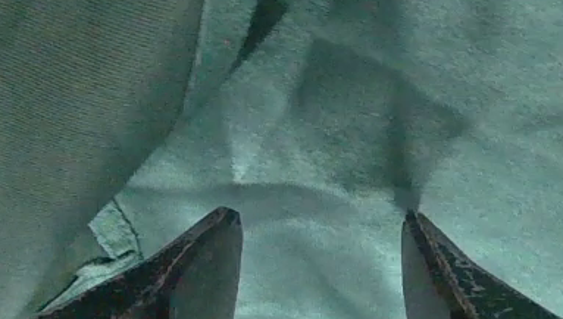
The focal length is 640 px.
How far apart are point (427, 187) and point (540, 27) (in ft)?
0.156

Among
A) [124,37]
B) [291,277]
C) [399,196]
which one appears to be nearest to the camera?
[124,37]

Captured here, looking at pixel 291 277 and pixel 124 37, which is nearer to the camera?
pixel 124 37

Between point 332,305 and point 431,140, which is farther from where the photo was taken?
point 332,305

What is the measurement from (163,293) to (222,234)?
3.6 centimetres

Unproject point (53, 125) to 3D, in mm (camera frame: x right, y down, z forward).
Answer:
(-47, -7, 138)

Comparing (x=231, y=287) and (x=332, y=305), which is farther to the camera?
(x=332, y=305)

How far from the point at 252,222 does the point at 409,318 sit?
0.053 metres

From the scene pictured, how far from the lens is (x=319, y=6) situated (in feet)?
0.433

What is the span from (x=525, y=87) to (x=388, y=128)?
0.032m

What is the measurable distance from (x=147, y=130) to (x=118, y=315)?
56mm

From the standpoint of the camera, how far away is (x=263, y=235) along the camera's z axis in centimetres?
17.1

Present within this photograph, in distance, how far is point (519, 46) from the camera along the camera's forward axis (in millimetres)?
131

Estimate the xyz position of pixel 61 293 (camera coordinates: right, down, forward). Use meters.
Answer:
(-0.059, 0.036, 0.179)

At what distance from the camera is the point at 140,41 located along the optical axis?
5.02 inches

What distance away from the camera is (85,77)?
0.435ft

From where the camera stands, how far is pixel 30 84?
0.139 m

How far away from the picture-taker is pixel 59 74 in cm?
13.5

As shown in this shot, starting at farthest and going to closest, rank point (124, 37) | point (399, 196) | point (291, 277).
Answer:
point (291, 277) → point (399, 196) → point (124, 37)

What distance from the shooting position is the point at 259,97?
0.146 m

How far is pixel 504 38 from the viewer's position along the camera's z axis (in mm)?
130

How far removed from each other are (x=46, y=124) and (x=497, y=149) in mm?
101

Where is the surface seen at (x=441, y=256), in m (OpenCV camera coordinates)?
(0.028, 0.017, 0.108)
